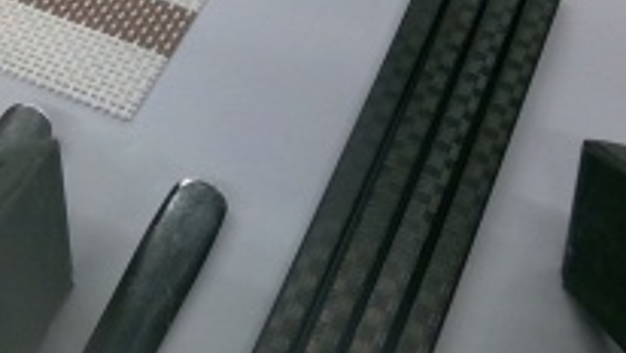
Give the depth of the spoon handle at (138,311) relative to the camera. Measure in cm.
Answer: approximately 9.6 cm
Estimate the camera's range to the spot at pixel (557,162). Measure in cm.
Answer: approximately 11.4 cm
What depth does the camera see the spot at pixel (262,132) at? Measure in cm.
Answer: approximately 11.3 cm
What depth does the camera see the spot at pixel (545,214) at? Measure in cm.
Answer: approximately 11.0 cm
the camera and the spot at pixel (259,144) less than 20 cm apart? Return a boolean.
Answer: true
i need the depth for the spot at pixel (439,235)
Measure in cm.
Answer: approximately 10.2 cm
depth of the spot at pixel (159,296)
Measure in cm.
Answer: approximately 9.7 cm
